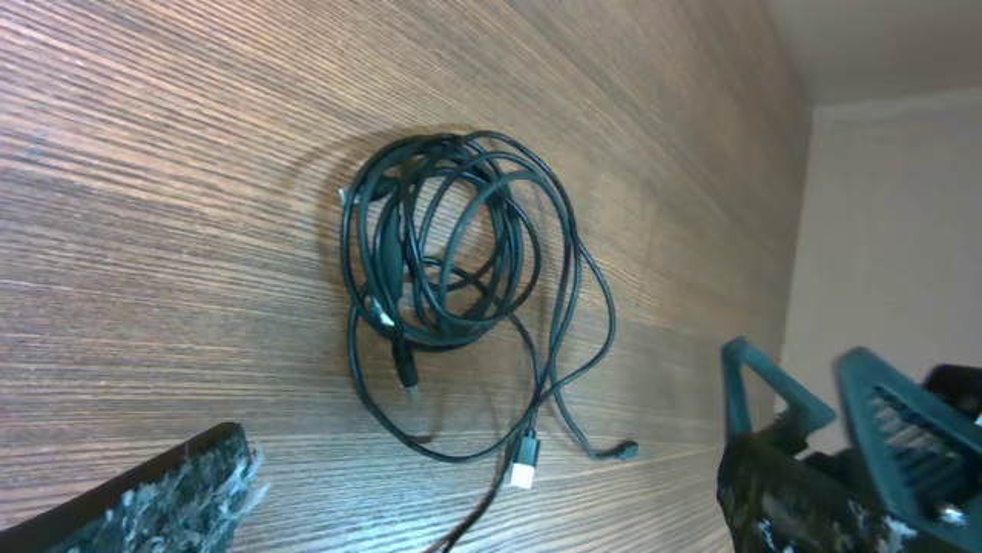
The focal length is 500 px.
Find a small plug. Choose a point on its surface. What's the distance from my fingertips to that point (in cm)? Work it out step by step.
Where the fingertips would meet: pixel (487, 454), depth ~ 9.5 cm
Small plug: pixel (527, 455), depth ~ 30.5 cm
Ahead = object depth - fingertip depth = 30.5 - 9.5 = 21.0 cm
Right of the fingertips ~ 2.2 cm
Down from the fingertips ~ 7.5 cm
Distance = sqrt(ahead**2 + right**2 + down**2) = sqrt(21.0**2 + 2.2**2 + 7.5**2) = 22.4 cm
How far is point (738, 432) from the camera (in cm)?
28.9
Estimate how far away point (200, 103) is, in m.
0.17
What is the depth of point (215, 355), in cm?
18.1
